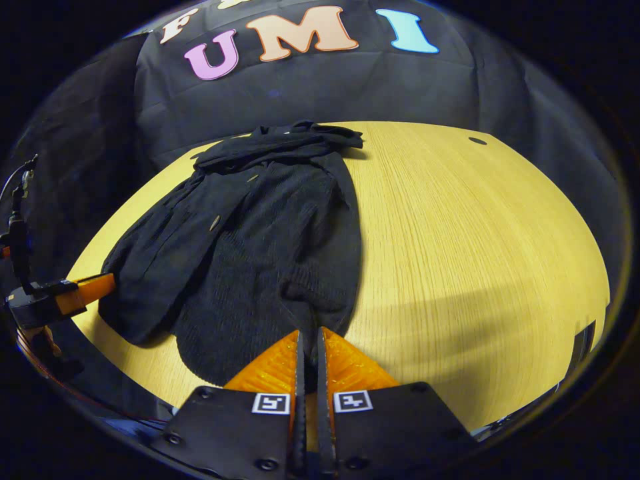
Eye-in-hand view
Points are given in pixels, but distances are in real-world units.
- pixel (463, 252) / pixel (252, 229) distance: 21.8 centimeters
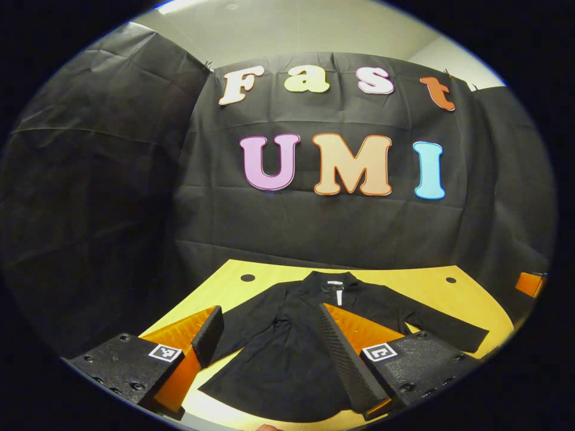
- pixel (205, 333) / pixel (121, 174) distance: 75.8 centimeters
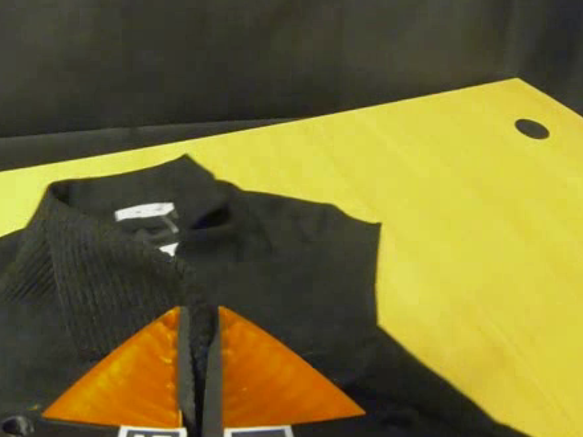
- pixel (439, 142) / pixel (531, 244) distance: 19.5 centimeters
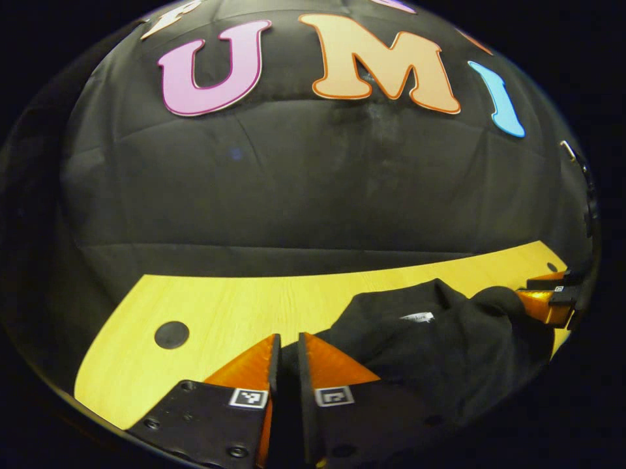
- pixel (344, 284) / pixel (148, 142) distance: 53.4 centimeters
